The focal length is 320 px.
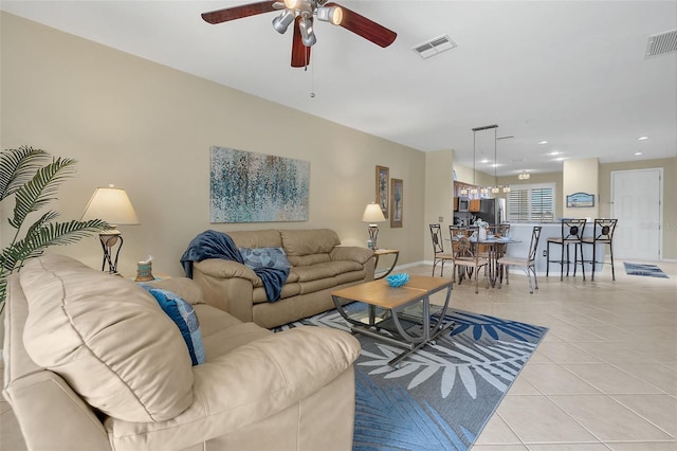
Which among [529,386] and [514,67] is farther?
[514,67]

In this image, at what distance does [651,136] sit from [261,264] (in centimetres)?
749

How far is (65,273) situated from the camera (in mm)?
1021

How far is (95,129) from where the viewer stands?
2.89 metres

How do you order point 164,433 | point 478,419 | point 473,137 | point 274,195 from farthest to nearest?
1. point 473,137
2. point 274,195
3. point 478,419
4. point 164,433

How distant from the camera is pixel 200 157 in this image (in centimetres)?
360

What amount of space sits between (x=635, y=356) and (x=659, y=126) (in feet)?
16.3

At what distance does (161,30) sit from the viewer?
2721 millimetres

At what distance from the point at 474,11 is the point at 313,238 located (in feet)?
9.79

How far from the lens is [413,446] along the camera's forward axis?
1581 mm

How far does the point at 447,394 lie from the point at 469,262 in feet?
10.2

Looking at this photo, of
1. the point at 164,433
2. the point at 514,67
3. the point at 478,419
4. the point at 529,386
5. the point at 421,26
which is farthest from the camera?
the point at 514,67

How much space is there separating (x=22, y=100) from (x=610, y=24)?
15.7 feet

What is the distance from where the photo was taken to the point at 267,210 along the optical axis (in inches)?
167

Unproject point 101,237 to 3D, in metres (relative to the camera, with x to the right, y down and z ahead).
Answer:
(-1.96, 0.10, 2.64)

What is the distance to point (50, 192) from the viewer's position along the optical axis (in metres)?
2.61

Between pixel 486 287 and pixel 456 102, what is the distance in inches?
111

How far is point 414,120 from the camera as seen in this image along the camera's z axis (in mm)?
5102

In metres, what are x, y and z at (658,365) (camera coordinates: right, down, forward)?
(2.41, 1.06, 2.41)

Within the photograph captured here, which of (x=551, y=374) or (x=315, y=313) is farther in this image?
(x=315, y=313)

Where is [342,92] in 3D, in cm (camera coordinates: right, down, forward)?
(5, -166, 402)

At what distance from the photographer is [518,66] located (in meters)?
3.31

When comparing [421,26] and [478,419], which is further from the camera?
[421,26]
